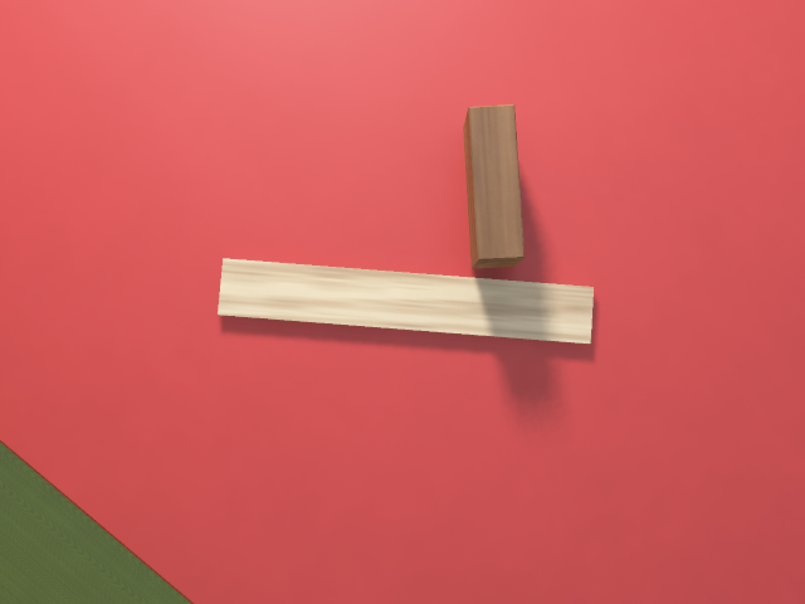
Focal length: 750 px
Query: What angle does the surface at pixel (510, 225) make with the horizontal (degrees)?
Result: 0 degrees
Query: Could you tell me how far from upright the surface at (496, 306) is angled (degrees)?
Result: 90 degrees
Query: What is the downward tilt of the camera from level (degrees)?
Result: 86 degrees
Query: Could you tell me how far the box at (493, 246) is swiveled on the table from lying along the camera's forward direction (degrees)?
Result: 0 degrees
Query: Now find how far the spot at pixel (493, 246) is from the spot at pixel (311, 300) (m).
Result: 0.112 metres
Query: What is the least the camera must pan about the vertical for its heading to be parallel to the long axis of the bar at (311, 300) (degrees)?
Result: 83 degrees
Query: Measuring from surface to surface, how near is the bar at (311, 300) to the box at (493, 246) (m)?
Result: 0.006 metres
